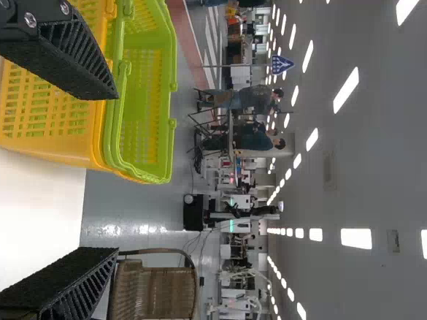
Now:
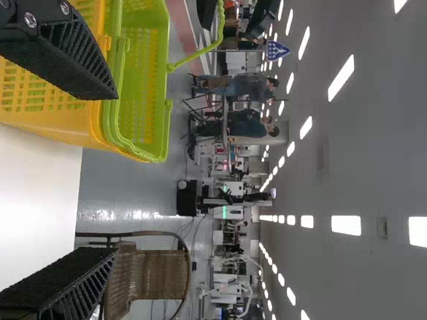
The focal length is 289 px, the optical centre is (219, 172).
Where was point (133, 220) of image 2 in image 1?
[139, 235]
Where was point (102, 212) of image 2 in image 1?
[108, 228]
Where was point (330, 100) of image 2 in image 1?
[335, 112]
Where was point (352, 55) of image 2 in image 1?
[356, 68]
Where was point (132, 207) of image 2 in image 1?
[138, 222]
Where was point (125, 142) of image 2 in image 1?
[127, 166]
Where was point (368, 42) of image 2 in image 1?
[373, 53]
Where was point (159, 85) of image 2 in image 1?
[162, 105]
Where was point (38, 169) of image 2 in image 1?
[40, 192]
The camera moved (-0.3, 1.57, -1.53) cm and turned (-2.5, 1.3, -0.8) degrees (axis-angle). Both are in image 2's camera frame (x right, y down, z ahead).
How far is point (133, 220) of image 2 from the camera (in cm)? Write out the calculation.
In image 1: (139, 235)
Lens distortion: small
Without the rotation = (139, 235) rotated by (2.5, -1.3, 0.8) degrees = (132, 221)
Parallax in x = 132 - 133 = -1 px, too small to triangulate
Depth ≈ 285.1 cm
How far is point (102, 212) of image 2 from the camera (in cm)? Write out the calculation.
In image 1: (108, 228)
Lens distortion: small
Without the rotation = (108, 228) rotated by (2.5, -1.3, 0.8) degrees = (101, 214)
Parallax in y = 214 - 212 = 2 px, too small to triangulate
Depth ≈ 222.4 cm
